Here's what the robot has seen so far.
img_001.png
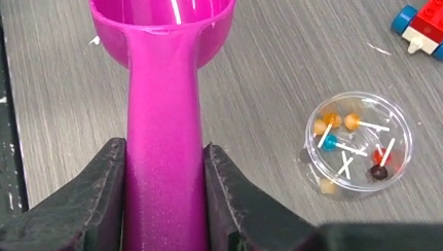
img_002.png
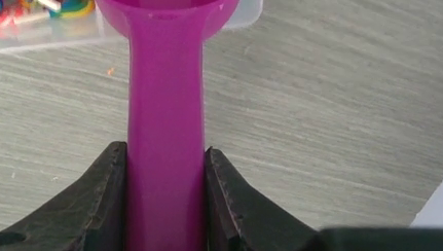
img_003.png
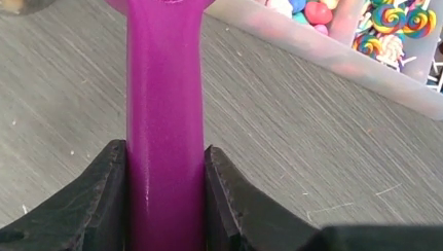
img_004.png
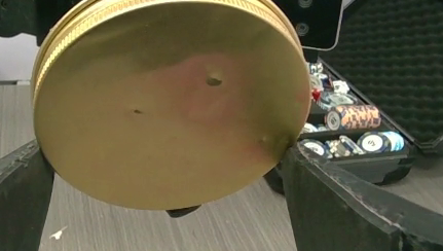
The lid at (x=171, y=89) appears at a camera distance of 11.8 centimeters.
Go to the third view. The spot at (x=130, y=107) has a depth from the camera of 12.7 centimeters.
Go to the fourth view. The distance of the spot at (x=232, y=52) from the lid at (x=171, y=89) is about 1.9 centimeters.
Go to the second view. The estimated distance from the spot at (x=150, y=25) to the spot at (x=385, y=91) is 24.4 centimeters.
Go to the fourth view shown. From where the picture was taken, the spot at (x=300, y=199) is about 13.3 centimeters away.
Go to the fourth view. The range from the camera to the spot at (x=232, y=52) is 11.4 centimeters.
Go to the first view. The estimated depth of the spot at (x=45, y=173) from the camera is 41.8 centimeters.
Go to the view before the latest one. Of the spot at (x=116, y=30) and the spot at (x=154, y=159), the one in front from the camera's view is the spot at (x=154, y=159).
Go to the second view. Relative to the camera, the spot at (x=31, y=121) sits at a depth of 25.8 centimeters.
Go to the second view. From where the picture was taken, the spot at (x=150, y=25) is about 11.8 centimeters away.
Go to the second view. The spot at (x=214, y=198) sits 10.1 centimeters from the camera.
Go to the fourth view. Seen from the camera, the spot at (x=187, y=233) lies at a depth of 50.5 centimeters.
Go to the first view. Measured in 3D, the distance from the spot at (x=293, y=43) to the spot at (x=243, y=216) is 39.8 centimeters.
